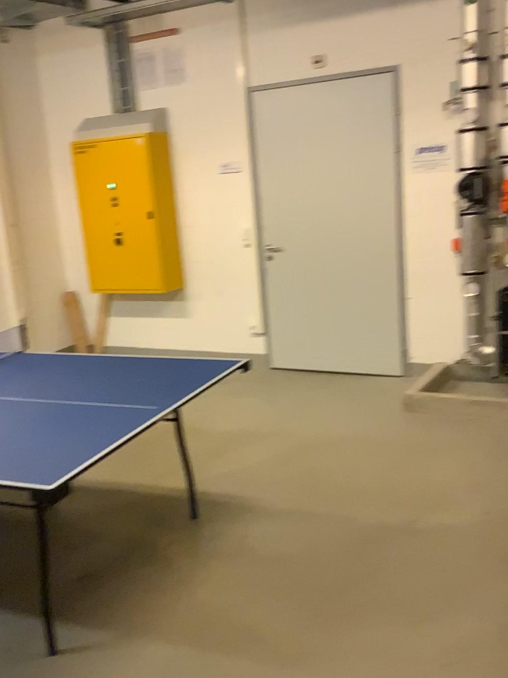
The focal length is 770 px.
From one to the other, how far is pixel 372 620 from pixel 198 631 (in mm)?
629

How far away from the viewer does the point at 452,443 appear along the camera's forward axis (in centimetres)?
438

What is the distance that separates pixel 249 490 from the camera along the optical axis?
3.99 m

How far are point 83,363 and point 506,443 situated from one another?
2343 millimetres

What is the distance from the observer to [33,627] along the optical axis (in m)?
2.88

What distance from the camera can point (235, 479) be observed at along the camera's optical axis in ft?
13.6

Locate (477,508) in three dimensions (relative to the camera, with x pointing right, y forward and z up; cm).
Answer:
(103, 358, -78)

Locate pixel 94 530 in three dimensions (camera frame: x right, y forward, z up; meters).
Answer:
(-0.76, 3.66, -0.91)

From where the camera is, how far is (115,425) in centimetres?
280

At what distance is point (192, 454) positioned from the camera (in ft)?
15.1

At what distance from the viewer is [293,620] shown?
9.30ft

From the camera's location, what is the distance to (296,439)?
4665 mm

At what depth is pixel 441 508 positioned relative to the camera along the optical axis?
3.62 metres

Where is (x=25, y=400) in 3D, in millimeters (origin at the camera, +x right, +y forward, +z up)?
(-967, 3253, -258)

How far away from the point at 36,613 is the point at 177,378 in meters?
1.09
